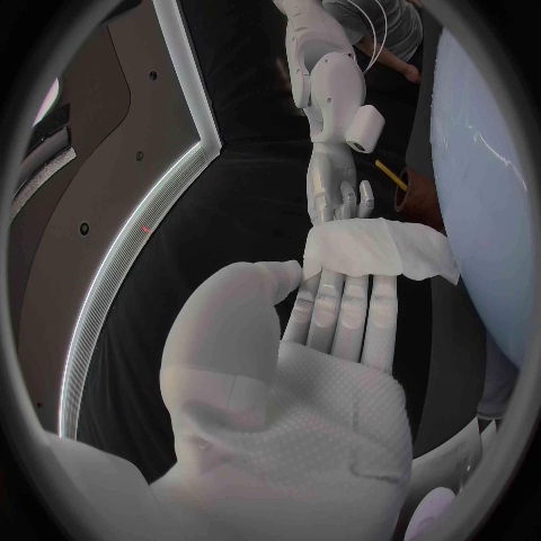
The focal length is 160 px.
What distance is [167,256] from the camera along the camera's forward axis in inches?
36.38

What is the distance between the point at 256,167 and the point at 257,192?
254mm

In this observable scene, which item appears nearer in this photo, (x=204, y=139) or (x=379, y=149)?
(x=379, y=149)

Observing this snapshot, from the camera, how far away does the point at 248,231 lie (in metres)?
0.800

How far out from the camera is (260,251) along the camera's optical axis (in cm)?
72.6

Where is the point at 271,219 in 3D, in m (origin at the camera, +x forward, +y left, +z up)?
(0.791, 0.009, 0.220)

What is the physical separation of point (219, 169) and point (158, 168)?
21.00 inches

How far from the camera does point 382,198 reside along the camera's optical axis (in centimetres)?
61.5

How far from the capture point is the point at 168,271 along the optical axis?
863 mm

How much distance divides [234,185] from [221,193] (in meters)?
0.109

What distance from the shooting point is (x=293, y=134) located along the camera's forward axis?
38.21 inches

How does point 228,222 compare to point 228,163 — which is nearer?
point 228,222

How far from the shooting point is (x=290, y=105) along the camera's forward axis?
0.821 meters

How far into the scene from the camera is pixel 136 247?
39.14 inches

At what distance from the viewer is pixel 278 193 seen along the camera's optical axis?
0.856 metres

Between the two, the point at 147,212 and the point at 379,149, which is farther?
the point at 147,212

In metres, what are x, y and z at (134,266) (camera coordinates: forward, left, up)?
(1.012, 1.184, 0.035)

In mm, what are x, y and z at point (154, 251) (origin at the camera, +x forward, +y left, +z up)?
(993, 914, 123)

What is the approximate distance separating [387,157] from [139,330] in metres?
1.719

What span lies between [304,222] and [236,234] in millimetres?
367

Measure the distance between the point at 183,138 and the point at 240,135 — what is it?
516 millimetres
